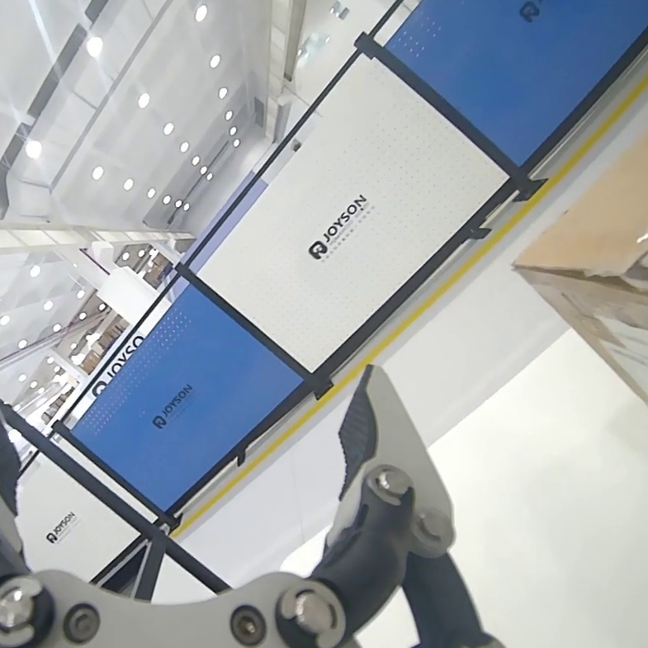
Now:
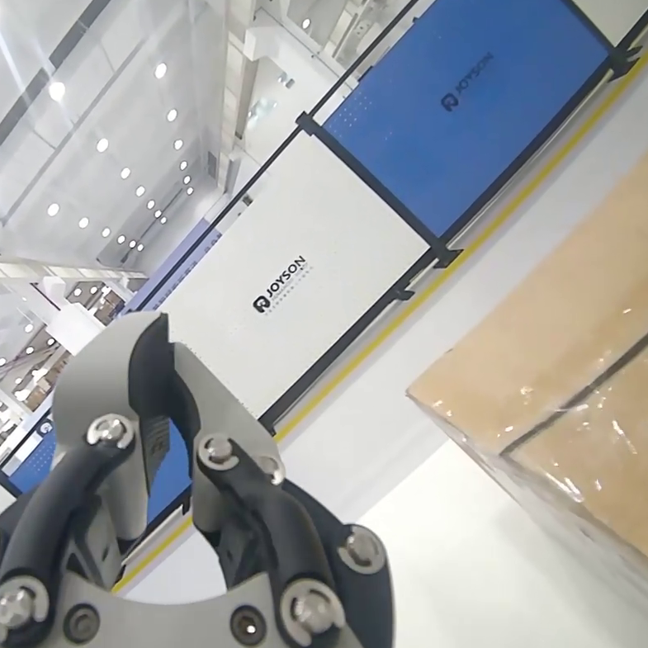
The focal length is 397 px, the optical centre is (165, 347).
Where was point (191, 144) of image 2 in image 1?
[237, 92]
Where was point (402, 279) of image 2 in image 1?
[476, 215]
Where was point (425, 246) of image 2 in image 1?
[504, 176]
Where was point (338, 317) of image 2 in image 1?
[405, 260]
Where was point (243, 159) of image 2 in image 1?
[293, 103]
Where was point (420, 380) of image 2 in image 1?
[531, 247]
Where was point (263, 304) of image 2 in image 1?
[320, 250]
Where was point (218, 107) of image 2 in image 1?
[265, 47]
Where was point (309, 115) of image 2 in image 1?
[370, 36]
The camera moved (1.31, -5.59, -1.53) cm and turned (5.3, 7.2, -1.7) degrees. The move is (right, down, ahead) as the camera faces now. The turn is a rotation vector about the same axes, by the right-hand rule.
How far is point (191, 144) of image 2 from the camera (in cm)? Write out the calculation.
Match in image 1: (237, 92)
Lens distortion: small
With the camera's turn undone = (237, 92) rotated by (-5.3, -7.2, 1.7) degrees = (190, 146)
Parallax in y = 146 - 144 = 2 px, too small to triangulate
Depth ≈ 1361.6 cm
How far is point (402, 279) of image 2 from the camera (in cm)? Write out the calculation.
Match in image 1: (476, 215)
Lens distortion: too large to triangulate
Depth ≈ 221.7 cm
